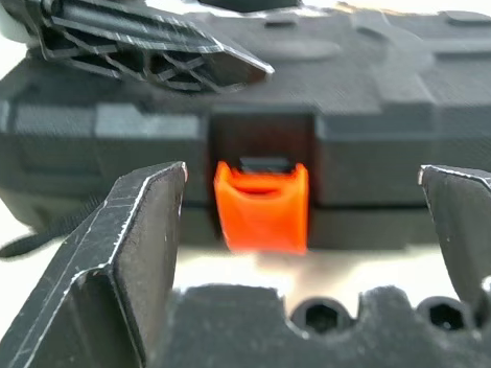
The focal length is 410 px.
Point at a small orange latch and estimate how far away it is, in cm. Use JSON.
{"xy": [261, 204], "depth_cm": 13.2}
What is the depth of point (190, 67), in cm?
13.4
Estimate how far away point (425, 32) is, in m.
0.193
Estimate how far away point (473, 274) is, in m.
0.081
